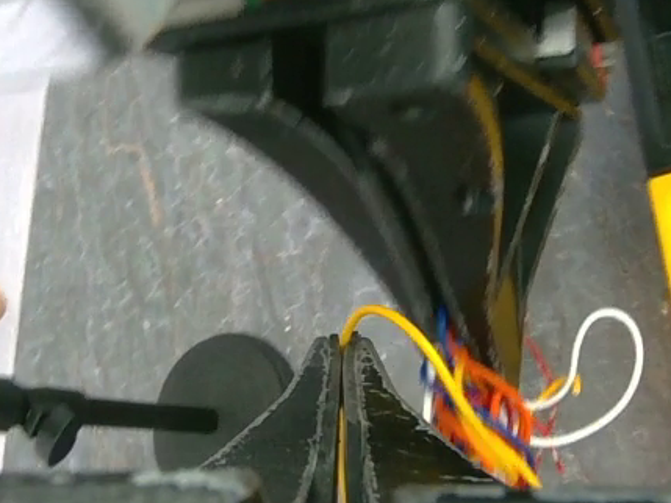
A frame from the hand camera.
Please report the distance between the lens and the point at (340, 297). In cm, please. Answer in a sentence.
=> The photo places the point at (340, 297) at a depth of 42.0cm.
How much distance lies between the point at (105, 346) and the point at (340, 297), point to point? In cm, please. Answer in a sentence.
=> The vector from the point at (105, 346) to the point at (340, 297) has a length of 21.5cm.
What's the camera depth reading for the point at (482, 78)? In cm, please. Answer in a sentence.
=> The z-distance from the camera to the point at (482, 78) is 10.7cm.
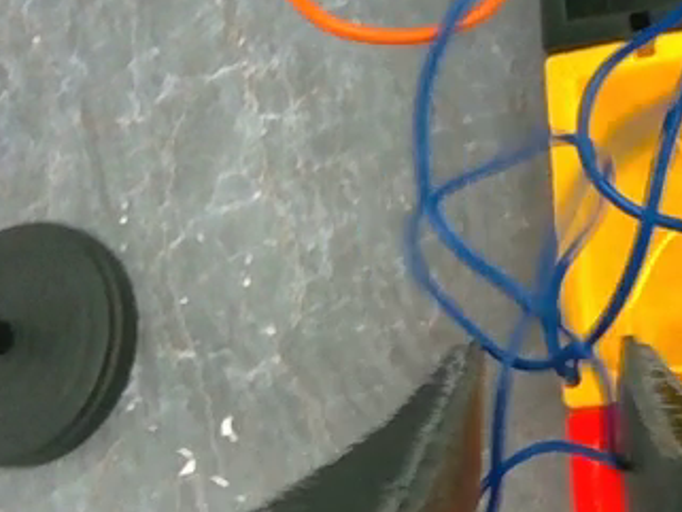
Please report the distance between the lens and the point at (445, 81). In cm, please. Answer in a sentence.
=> The photo places the point at (445, 81) at a depth of 41.1cm.
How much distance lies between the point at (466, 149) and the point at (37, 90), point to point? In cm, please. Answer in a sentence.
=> The vector from the point at (466, 149) to the point at (37, 90) has a length of 24.2cm.
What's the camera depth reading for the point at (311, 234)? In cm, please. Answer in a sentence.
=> The z-distance from the camera to the point at (311, 234) is 42.6cm.
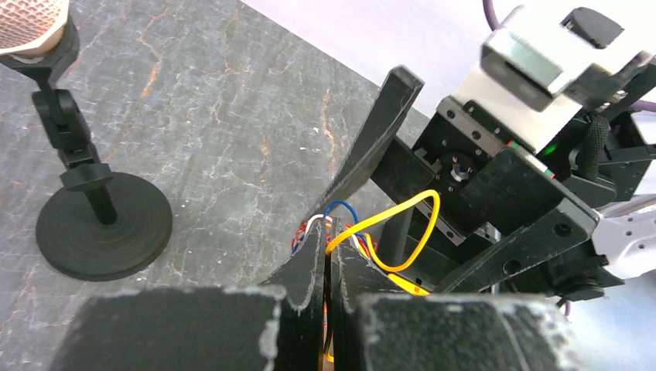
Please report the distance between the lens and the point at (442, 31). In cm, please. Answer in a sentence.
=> The photo places the point at (442, 31) at a depth of 58.1cm.
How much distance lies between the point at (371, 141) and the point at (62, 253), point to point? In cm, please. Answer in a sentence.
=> The vector from the point at (371, 141) to the point at (62, 253) has a length of 29.8cm.
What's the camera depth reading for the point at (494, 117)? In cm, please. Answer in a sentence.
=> The z-distance from the camera to the point at (494, 117) is 19.1cm.
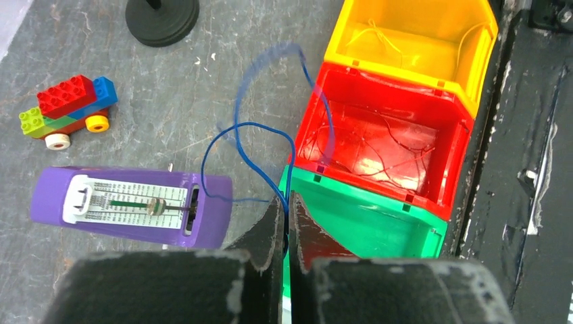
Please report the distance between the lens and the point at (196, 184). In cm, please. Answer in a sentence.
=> The photo places the point at (196, 184) at a depth of 32.4cm.
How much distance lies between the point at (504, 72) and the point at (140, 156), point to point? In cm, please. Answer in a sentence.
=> The vector from the point at (504, 72) to the point at (140, 156) has a length of 49.6cm.
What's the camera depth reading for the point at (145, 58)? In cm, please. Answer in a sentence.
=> The z-distance from the camera to the point at (145, 58) is 43.9cm.
